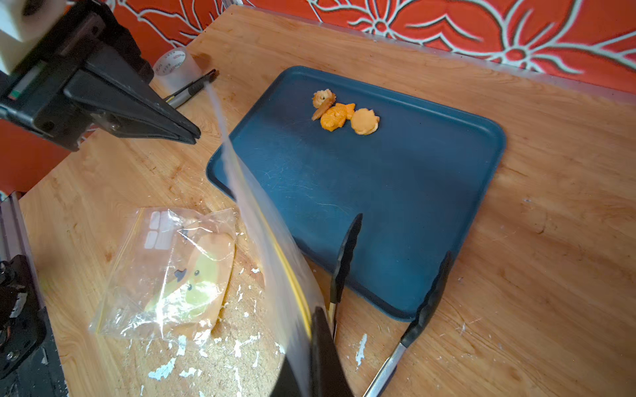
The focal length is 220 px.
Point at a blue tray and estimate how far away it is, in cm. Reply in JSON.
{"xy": [411, 174], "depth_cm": 30.0}
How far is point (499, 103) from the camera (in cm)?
31.6
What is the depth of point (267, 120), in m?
0.410
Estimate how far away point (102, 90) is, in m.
0.152
